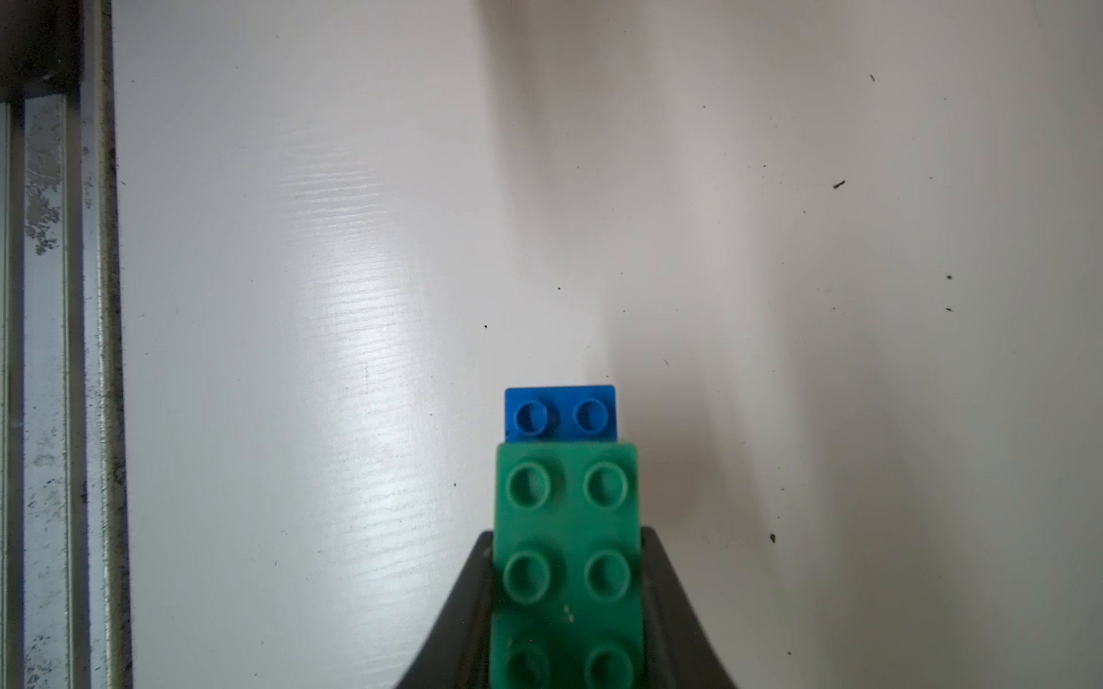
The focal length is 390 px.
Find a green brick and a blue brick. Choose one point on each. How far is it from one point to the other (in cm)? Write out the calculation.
Green brick: pixel (569, 615), depth: about 7.6 cm
Blue brick: pixel (546, 412), depth: about 9.3 cm
Difference across the image: about 3.5 cm
Depth difference = 9.3 - 7.6 = 1.7 cm
Straight-line distance = sqrt(difference across the image^2 + depth difference^2) = sqrt(3.5^2 + 1.7^2) = 3.9 cm
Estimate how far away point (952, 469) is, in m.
0.207
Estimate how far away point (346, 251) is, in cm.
21.1
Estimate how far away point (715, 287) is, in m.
0.214
